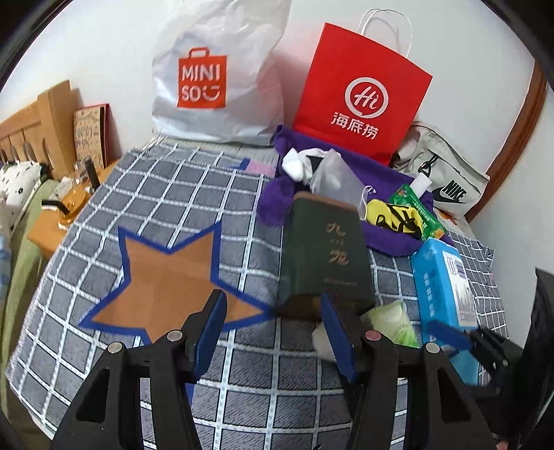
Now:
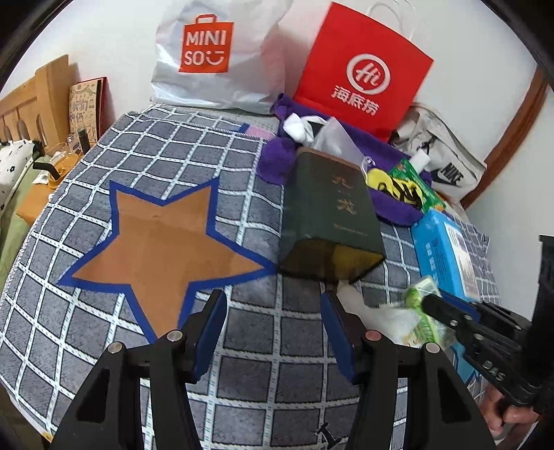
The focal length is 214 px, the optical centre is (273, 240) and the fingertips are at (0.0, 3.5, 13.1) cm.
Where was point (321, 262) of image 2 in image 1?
[316, 306]
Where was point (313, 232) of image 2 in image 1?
[305, 287]
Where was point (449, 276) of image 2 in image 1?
[445, 308]
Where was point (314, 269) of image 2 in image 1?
[310, 312]
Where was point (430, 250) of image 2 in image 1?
[428, 280]
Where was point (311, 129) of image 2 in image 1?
[309, 164]
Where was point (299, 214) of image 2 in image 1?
[294, 264]
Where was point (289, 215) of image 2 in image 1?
[287, 259]
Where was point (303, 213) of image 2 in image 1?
[298, 264]
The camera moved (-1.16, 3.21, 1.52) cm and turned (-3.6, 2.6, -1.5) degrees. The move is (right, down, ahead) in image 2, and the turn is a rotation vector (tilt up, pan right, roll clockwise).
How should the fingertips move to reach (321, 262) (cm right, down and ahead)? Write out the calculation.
In image 1: (316, 306)
Lens distortion: too large to triangulate
Estimated depth ≈ 16.8 cm
Right of the camera ≈ 3.9 cm
Down from the camera ≈ 1.8 cm
Offset = (right, down, depth) − fingertips = (3.9, 1.8, 16.8) − (0.0, 3.5, 13.1) = (3.9, -1.7, 3.7) cm
Between the fingers? no
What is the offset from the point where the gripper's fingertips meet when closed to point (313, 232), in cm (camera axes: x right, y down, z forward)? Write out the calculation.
In image 1: (305, 287)
Lens distortion: small
Without the rotation = (305, 287) rotated by (3.6, -2.6, 1.5) degrees = (294, 274)
Parallax in y = 274 − 232 = 42 px
Pixels from centre = 274 − 240 = 34 px
Depth = (focal length × move down − pixels from centre × move ahead) ÷ parallax = (214 × 3.21 − 34 × 1.52) ÷ 42 = (686.94 − 51.68) ÷ 42 = 635.26 ÷ 42 = 15.1 cm
Right of the camera = (x − centre x) × depth ÷ focal length = (313 − 273) × 15.1 ÷ 214 = 2.8 cm
Down from the camera = (y − centre y) × depth ÷ focal length = (232 − 240) × 15.1 ÷ 214 = -0.6 cm
Offset = (right, down, depth) − fingertips = (2.8, -0.6, 15.1) − (0.0, 3.5, 13.1) = (2.8, -4.1, 2.0) cm
Between the fingers? no
